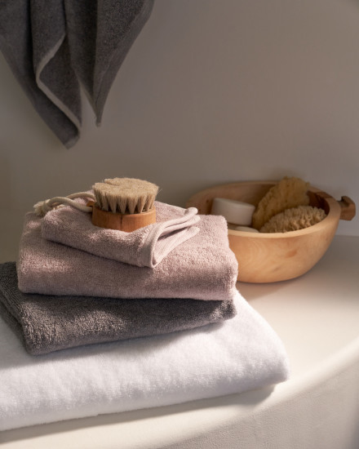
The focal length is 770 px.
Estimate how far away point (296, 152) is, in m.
1.215
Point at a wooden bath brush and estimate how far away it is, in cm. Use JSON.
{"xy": [113, 204], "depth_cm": 85.8}
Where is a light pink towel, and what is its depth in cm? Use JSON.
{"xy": [126, 279], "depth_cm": 82.4}
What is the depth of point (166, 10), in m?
1.135
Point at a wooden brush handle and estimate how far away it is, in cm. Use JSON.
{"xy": [121, 219], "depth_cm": 86.1}
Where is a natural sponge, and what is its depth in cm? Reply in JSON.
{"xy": [294, 220], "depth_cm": 107.5}
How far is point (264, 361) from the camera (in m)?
0.827
